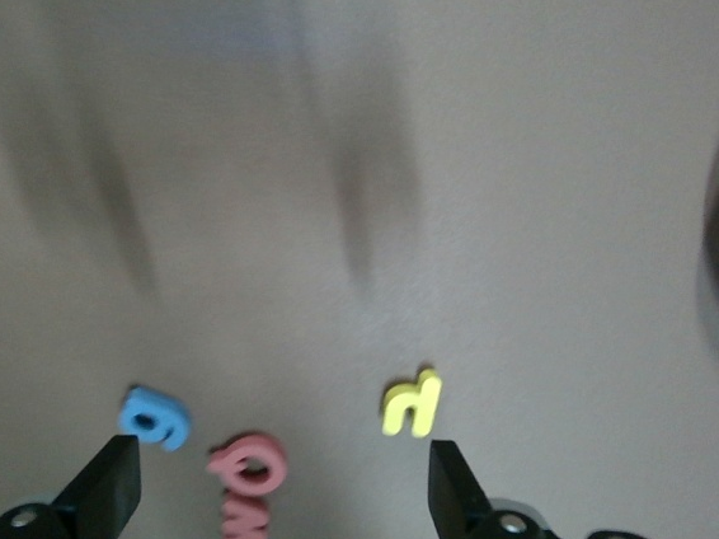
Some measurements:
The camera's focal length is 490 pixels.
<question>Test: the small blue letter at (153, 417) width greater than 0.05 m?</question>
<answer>no</answer>
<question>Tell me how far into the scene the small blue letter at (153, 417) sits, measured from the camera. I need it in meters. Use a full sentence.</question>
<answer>The small blue letter at (153, 417) is at a depth of 0.244 m.</answer>
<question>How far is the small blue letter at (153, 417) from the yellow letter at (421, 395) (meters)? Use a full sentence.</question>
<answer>In the real scene, the small blue letter at (153, 417) and the yellow letter at (421, 395) are separated by 0.132 m, point to point.</answer>
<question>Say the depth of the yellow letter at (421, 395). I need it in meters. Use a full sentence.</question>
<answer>The distance between the lens and the yellow letter at (421, 395) is 0.230 m.</answer>
